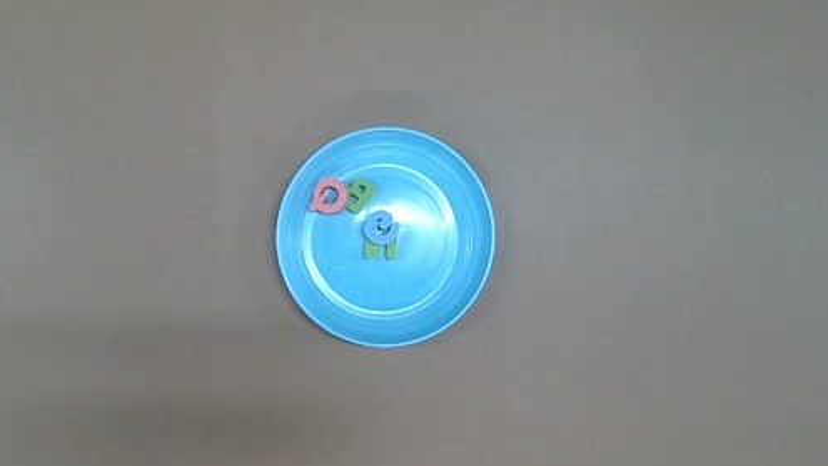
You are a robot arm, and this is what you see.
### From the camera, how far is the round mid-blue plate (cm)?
59.6 cm

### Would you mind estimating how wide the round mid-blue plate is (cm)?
19.9 cm

